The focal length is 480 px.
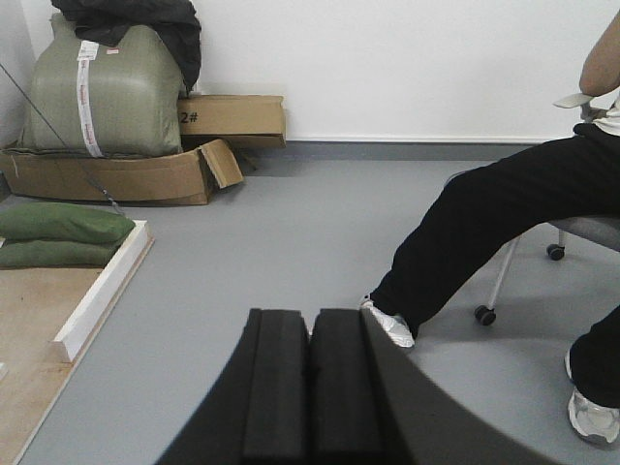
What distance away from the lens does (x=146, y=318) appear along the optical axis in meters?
1.48

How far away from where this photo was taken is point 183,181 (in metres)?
2.04

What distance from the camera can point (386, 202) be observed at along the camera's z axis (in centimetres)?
213.1

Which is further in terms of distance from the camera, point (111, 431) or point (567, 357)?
point (567, 357)

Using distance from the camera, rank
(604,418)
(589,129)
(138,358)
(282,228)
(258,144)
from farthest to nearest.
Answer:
(258,144), (282,228), (138,358), (589,129), (604,418)

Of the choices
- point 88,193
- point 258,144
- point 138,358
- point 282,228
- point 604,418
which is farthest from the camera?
point 258,144

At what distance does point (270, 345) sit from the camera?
10.2cm

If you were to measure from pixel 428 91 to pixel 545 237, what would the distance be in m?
0.91

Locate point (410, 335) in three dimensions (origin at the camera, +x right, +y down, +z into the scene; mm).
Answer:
(272, 316, 1300)

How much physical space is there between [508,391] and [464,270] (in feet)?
1.04

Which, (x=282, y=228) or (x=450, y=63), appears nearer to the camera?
(x=282, y=228)

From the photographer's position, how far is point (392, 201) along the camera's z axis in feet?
7.05

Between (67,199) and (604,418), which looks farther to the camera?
(67,199)

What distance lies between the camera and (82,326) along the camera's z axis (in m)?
1.36

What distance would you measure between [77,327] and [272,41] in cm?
154.4

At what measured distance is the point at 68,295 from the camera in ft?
5.08

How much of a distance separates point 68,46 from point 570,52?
2194 millimetres

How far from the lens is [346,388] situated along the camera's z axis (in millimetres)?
94

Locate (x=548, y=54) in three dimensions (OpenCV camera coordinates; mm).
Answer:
(1100, -753, 2233)

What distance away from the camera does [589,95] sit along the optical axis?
1340 millimetres

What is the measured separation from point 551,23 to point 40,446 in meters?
2.43

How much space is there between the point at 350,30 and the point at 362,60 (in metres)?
0.15

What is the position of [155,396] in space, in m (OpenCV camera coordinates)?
(-0.385, 0.448, 1.219)
